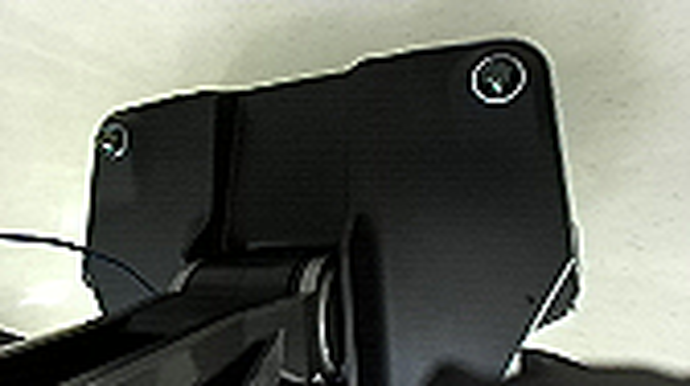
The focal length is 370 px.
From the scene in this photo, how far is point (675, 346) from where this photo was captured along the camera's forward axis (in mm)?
571

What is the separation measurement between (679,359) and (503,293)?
0.433 metres

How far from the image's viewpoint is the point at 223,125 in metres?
0.529

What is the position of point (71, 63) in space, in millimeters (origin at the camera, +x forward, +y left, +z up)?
(982, 724, 342)

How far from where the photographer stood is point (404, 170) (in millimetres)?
418

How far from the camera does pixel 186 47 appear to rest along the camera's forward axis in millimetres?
878

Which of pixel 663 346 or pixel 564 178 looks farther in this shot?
pixel 663 346

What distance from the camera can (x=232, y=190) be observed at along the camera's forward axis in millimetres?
523

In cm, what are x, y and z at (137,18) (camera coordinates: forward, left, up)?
(92.4, 51.7, 43.4)

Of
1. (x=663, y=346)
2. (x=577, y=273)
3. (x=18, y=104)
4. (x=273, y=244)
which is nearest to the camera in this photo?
(x=577, y=273)

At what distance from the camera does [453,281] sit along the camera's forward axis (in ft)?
1.279

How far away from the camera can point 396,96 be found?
17.04 inches

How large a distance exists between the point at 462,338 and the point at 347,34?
62.7 centimetres

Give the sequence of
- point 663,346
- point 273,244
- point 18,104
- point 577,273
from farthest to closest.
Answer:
point 18,104
point 663,346
point 273,244
point 577,273

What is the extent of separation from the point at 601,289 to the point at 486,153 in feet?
1.269

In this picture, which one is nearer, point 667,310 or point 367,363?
point 367,363

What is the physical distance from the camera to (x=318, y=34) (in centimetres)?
78.7

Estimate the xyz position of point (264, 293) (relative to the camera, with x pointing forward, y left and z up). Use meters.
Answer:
(0.352, 0.076, -0.097)

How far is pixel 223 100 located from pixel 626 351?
2.410 feet

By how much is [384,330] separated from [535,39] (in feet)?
1.875

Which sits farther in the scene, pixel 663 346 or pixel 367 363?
pixel 663 346

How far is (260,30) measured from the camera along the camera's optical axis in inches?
32.51

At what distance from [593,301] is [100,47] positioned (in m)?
1.226
